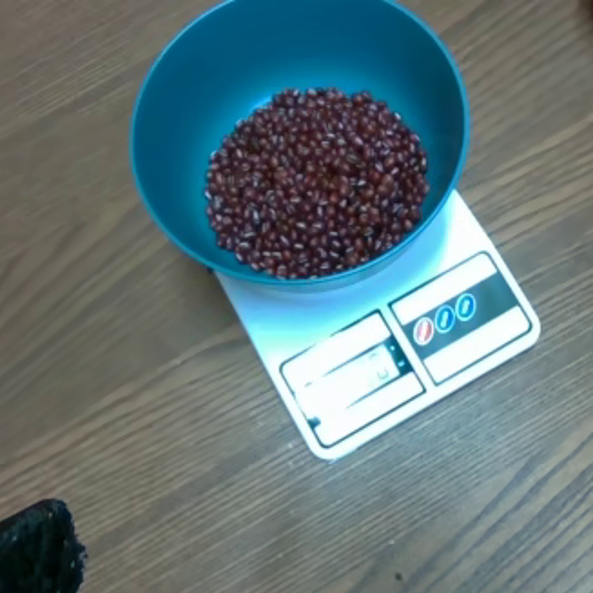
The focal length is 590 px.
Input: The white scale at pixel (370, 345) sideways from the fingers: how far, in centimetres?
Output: 0.2 centimetres to the right
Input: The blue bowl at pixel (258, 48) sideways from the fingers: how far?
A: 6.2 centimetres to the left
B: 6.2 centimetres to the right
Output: A
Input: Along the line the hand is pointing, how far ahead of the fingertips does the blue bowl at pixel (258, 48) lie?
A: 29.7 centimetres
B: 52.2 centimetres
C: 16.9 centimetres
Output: A
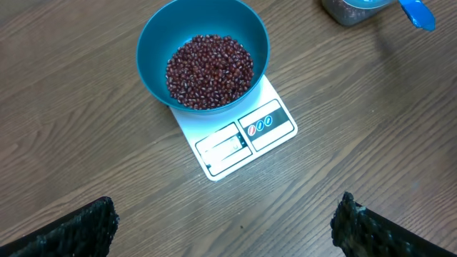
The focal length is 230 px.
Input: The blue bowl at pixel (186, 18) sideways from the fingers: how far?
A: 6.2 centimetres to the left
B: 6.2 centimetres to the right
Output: A
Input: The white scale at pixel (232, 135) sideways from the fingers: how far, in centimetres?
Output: 0.4 centimetres to the right
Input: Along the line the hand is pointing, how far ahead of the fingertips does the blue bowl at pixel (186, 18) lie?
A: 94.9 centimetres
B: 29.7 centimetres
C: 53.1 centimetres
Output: B
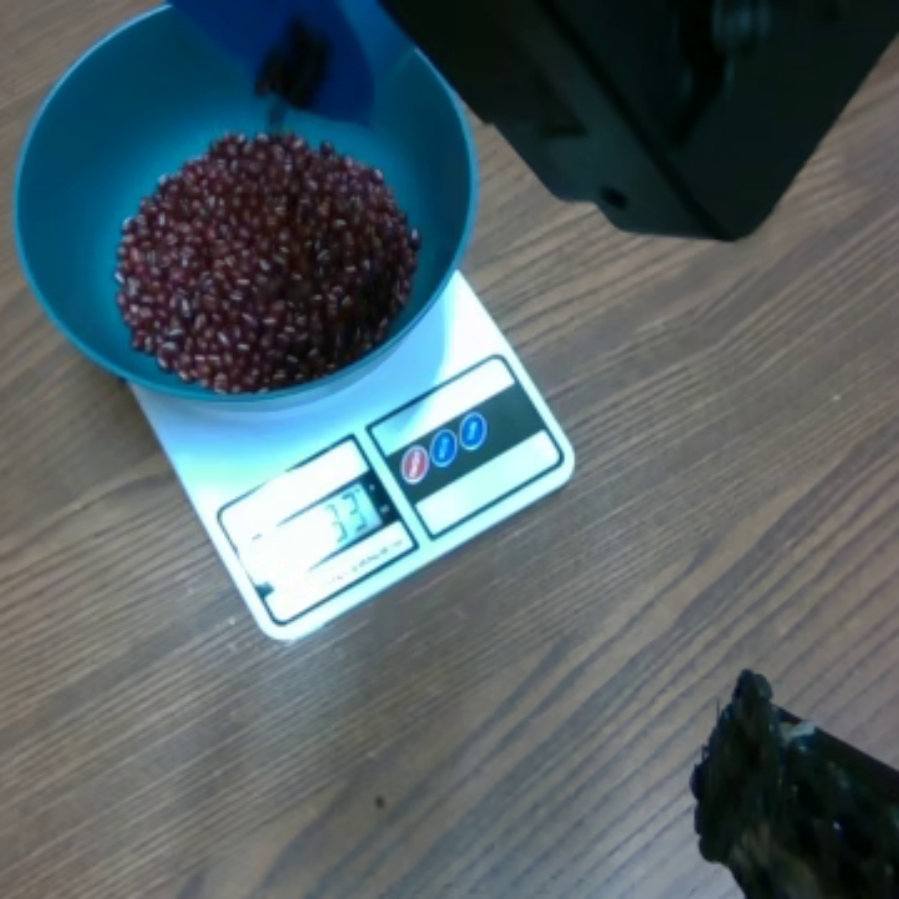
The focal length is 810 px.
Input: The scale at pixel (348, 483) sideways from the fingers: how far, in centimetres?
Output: 0.4 centimetres to the right
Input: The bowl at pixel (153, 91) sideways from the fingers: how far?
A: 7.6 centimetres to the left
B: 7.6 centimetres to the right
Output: A
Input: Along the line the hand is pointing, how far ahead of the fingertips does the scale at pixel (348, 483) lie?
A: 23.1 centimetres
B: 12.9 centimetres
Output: A
